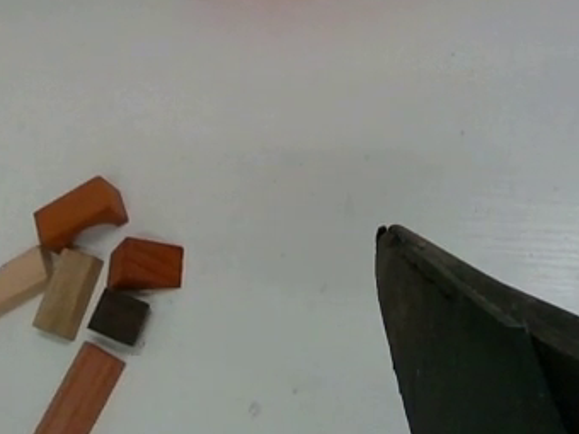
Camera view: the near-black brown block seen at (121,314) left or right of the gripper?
Left
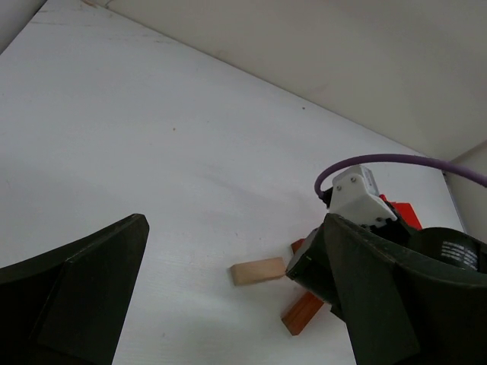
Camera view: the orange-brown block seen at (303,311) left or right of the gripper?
Right
